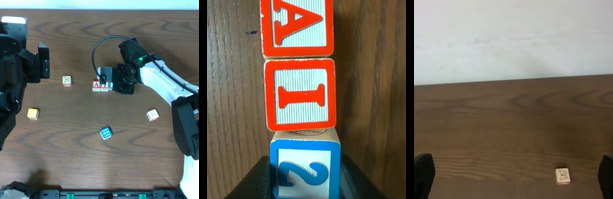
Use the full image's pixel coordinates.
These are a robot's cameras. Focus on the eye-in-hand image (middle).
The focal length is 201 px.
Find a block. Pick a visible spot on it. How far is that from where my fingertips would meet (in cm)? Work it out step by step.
Where the fingertips would meet: pixel (301, 171), depth ≈ 9.5 cm
Block: pixel (295, 22), depth ≈ 7.8 cm
Ahead = object depth - fingertip depth = 7.8 - 9.5 = -1.7 cm
Right of the fingertips ≈ -0.2 cm
Down from the fingertips ≈ -6.4 cm
Straight-line distance = sqrt(ahead^2 + right^2 + down^2) = sqrt((-1.7)^2 + (-0.2)^2 + (-6.4)^2) = 6.6 cm
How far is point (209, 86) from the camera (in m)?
0.11
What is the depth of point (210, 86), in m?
0.11
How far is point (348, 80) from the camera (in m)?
0.11
